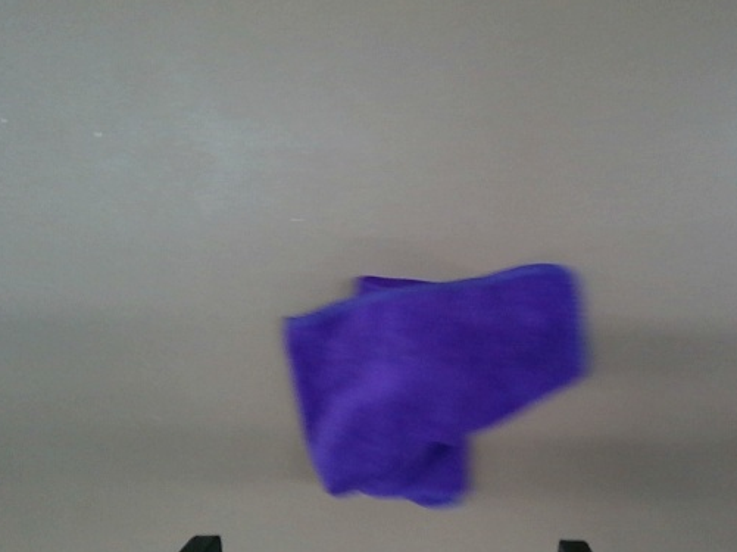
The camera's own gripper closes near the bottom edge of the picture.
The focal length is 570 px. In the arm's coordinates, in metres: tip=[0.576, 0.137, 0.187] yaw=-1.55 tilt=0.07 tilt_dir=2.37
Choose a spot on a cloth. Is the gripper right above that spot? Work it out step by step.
Cloth: at (437, 380)
Spot straight below the gripper: (426, 399)
Offset right in the picture ≈ 0.006 m
Offset up in the picture ≈ 0.011 m
Picture right, in the arm's axes = (cos(yaw), sin(yaw)) = (cos(-1.55), sin(-1.55)) = (0.021, -1.000)
Picture up, in the arm's axes = (-sin(yaw), cos(yaw)) = (1.000, 0.021)
Move = offset right · picture right + offset up · picture up = 0.006 · (0.021, -1.000) + 0.011 · (1.000, 0.021) = (0.011, -0.006) m
New position = tip + move = (0.576, 0.137) + (0.011, -0.006) = (0.587, 0.131) m
Length of the move = √(0.011² + (-0.006)²) = 0.013 m
Lined up (within 0.02 m)? 0.013 < 0.02, so yes
